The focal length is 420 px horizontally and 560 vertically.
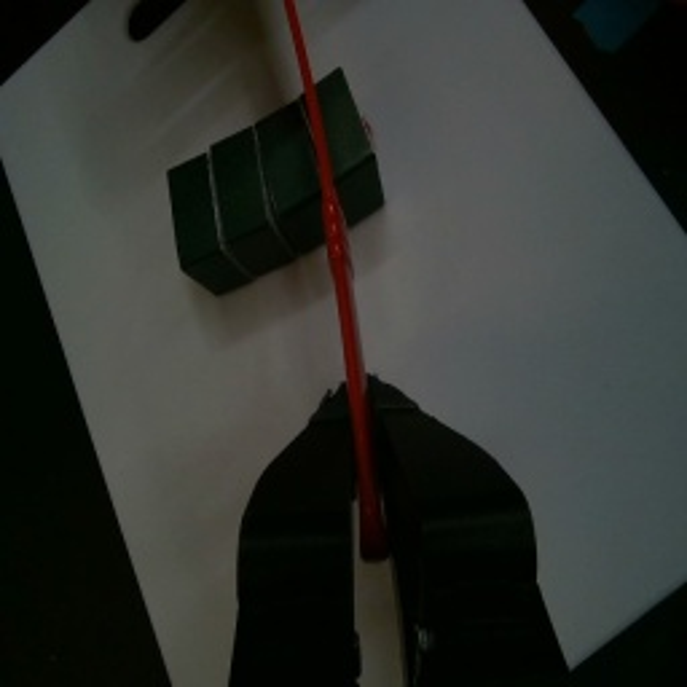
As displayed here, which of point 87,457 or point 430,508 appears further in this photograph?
point 87,457

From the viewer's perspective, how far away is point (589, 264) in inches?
7.21

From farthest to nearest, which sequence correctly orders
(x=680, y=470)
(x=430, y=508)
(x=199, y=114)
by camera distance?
(x=199, y=114) > (x=680, y=470) > (x=430, y=508)

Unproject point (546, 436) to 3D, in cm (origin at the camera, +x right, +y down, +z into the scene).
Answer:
(8.6, 2.9, 17.6)

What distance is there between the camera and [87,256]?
0.235 m

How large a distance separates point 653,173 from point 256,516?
8.07 inches

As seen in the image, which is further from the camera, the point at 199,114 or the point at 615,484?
the point at 199,114

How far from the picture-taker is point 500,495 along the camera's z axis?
0.074 m

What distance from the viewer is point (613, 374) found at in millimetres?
175

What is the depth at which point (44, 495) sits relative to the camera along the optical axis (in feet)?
0.723

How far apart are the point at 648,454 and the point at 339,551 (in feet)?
0.520

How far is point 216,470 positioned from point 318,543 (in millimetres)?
145

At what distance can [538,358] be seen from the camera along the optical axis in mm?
182

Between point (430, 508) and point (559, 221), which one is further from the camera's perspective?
point (559, 221)

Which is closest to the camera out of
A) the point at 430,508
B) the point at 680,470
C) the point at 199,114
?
the point at 430,508

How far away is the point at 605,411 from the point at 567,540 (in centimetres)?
4.3

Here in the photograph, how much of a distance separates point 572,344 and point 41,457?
26.9 cm

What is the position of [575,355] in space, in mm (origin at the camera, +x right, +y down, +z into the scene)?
(100, 4, 179)

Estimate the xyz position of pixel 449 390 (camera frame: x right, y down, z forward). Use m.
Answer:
(0.047, 0.015, 0.187)

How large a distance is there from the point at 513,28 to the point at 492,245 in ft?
0.288

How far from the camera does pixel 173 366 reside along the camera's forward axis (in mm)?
215

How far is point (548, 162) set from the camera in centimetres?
19.3

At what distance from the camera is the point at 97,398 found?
0.221 metres
